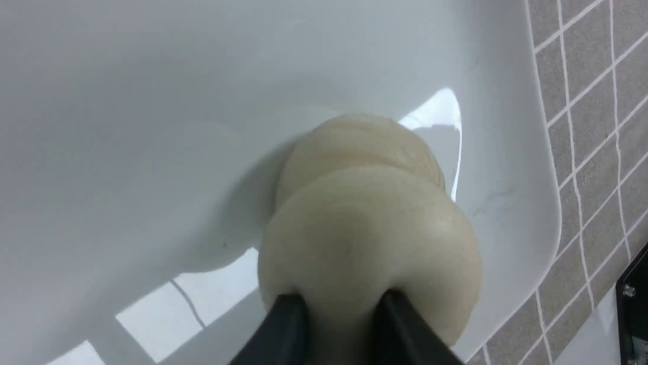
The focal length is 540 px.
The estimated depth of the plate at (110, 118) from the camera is 0.11 m.
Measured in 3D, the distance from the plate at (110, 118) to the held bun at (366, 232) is 0.06 m.
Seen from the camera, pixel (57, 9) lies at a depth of 0.10 m.
